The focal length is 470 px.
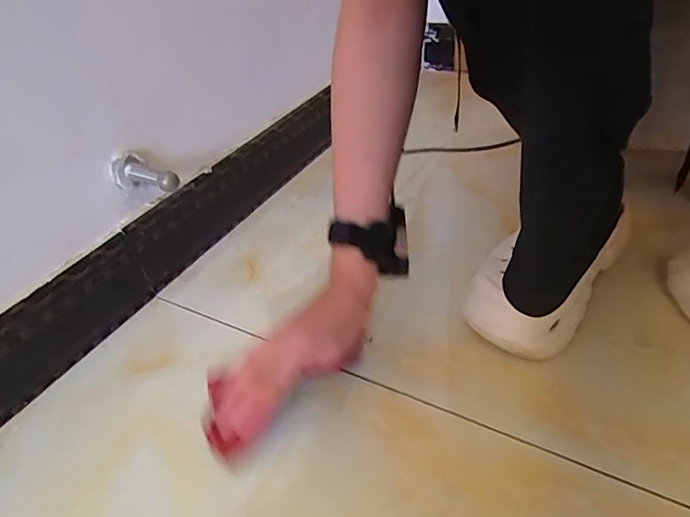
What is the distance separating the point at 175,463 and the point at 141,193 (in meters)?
0.28

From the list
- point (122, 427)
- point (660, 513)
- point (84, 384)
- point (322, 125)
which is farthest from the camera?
point (322, 125)

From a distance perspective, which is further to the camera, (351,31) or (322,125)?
(322,125)

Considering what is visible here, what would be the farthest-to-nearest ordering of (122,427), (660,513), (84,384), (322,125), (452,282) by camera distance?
(322,125) > (452,282) > (84,384) > (122,427) > (660,513)

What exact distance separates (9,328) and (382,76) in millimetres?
392

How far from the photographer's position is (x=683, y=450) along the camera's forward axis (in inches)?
13.57

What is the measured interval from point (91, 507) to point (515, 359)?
0.38m

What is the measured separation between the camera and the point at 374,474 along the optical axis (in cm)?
37.1

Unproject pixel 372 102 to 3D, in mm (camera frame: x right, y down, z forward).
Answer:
(21, -120, 360)

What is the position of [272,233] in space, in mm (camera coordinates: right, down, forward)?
(-98, -34, 639)

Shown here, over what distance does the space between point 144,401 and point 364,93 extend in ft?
1.14

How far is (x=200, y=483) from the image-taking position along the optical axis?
384mm

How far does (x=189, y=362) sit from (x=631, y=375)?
42.0 centimetres

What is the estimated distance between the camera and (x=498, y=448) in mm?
370

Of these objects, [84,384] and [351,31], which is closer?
[351,31]

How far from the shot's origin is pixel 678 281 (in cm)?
44.7

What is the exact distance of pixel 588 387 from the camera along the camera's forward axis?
0.40 metres

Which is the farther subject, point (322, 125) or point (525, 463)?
point (322, 125)

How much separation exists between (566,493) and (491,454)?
0.06 m

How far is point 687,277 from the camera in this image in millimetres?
437

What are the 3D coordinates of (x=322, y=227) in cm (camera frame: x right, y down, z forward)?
(-2.9, -4.2, 62.5)

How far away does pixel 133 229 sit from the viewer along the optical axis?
51.4cm

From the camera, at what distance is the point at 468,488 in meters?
0.35
